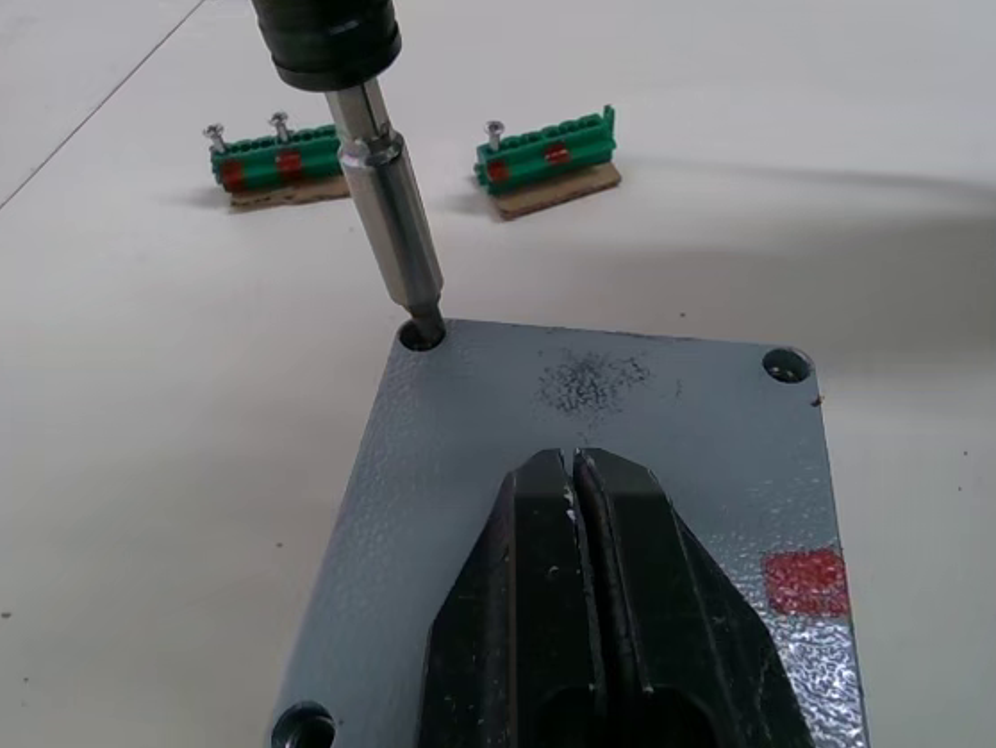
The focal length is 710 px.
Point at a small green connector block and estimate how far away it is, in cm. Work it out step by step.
Location: (547, 152)
Opposite edges: (475, 174), (613, 131)
Apparent size = √((613 − 475)² + (174 − 131)²) = 145 px
Actual size ≈ 4.8 cm
Distance from the camera = focal length × actual size ÷ apparent size = 710 × 4.8 ÷ 145 = 23.5 cm
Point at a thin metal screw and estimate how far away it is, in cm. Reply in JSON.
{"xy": [213, 132], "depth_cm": 23.1}
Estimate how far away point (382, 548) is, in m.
0.098
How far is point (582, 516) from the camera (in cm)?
9.2
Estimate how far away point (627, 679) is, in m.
0.061
